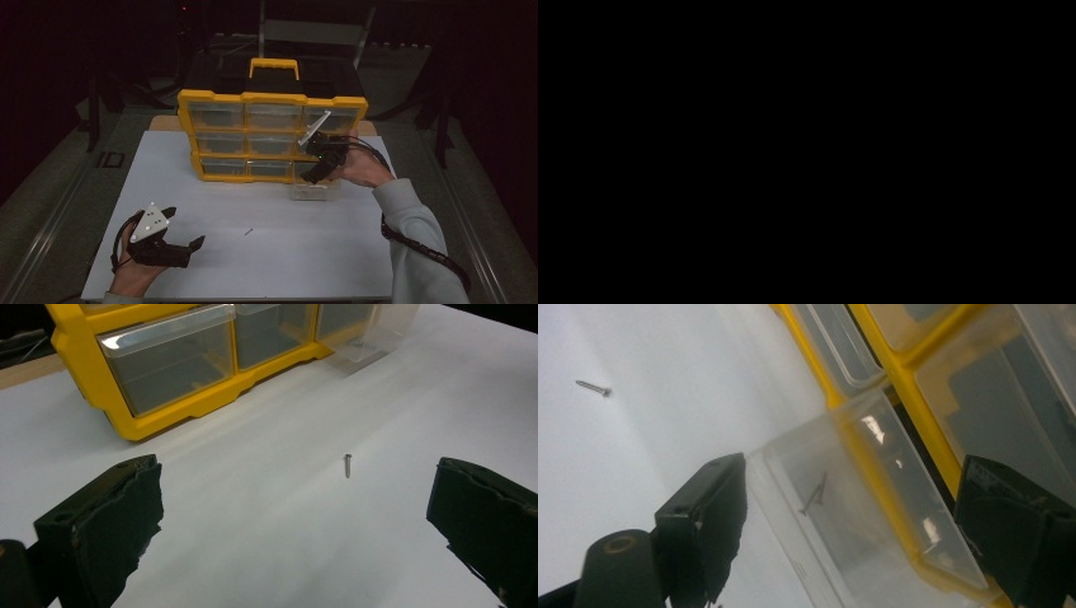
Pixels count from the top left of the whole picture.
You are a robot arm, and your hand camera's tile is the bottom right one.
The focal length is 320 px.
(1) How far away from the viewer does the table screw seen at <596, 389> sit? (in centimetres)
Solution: That's 24.1 centimetres.
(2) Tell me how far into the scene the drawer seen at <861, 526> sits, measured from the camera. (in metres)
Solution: The drawer seen at <861, 526> sits about 0.253 metres away.
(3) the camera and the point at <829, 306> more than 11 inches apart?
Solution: no
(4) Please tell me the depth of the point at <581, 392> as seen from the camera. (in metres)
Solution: 0.242 metres, roughly.
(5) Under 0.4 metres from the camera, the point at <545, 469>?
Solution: yes
